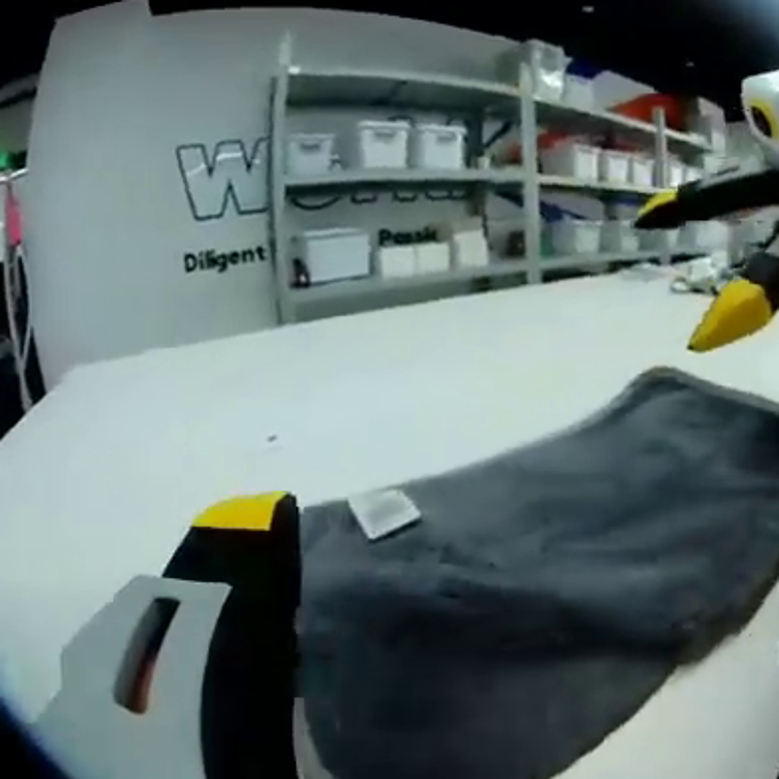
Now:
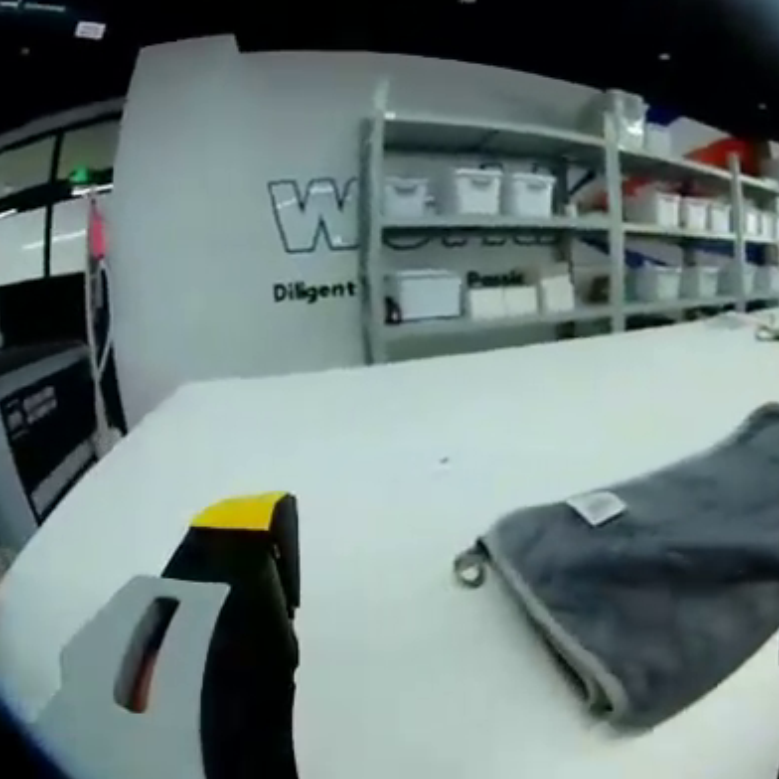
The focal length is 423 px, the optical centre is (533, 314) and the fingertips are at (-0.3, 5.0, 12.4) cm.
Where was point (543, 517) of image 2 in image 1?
[321, 520]
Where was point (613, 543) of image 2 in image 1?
[383, 568]
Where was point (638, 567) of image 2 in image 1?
[404, 609]
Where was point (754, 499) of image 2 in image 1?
[613, 506]
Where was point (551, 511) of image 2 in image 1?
[331, 512]
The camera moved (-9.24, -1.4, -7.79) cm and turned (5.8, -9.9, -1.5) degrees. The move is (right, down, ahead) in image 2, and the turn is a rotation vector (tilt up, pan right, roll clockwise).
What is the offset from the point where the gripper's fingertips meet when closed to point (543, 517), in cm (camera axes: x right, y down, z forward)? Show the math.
In image 1: (321, 520)
Lens distortion: too large to triangulate
Depth by eye ≈ 26.8 cm
Right of the camera ≈ 0.7 cm
Down from the camera ≈ 14.0 cm
Offset = (right, down, depth) - fingertips = (0.7, 14.0, 26.8) - (-0.3, 5.0, 12.4) = (1.0, 9.0, 14.4) cm
Between the fingers? no
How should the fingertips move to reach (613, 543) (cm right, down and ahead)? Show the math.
In image 1: (383, 568)
Lens distortion: too large to triangulate
Depth by eye ≈ 23.1 cm
Right of the camera ≈ 4.9 cm
Down from the camera ≈ 14.2 cm
Offset = (right, down, depth) - fingertips = (4.9, 14.2, 23.1) - (-0.3, 5.0, 12.4) = (5.2, 9.2, 10.7) cm
Between the fingers? no
